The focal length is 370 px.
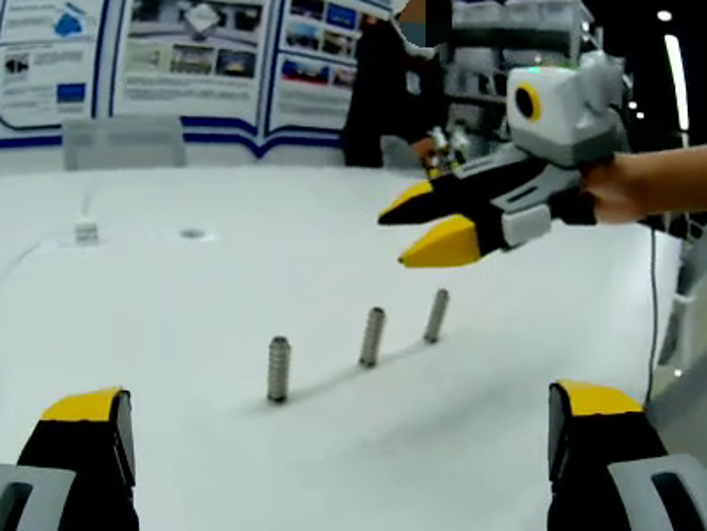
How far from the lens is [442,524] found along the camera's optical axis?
7.27 inches

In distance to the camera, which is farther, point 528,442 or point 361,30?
point 361,30

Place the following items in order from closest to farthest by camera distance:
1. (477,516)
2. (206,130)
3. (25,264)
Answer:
(477,516)
(25,264)
(206,130)

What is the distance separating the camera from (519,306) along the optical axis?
0.474 metres

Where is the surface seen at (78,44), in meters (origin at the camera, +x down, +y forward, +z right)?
(-1.144, 1.335, -1.498)

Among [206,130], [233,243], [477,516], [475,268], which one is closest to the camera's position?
[477,516]

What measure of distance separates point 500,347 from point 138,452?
35.3 cm

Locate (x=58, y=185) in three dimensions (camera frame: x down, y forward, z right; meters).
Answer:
(-0.167, 0.673, -0.706)

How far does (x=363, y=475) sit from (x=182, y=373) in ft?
0.536

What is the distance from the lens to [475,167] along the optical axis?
0.267 m

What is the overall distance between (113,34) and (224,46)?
701 mm

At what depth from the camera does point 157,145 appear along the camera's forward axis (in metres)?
1.034

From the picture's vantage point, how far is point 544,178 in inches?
8.75

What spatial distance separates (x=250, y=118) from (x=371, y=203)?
1651 millimetres

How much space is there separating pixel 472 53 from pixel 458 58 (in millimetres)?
210

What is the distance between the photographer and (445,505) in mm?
199

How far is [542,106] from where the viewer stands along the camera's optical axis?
0.207 m

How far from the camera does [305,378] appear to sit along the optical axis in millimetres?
302

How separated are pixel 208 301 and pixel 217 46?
82.36 inches

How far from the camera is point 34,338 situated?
24.7 cm

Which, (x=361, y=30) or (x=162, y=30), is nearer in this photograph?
(x=162, y=30)

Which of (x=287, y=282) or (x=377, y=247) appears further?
(x=377, y=247)

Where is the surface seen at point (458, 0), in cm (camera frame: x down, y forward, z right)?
(-245.9, 277.6, 104.4)
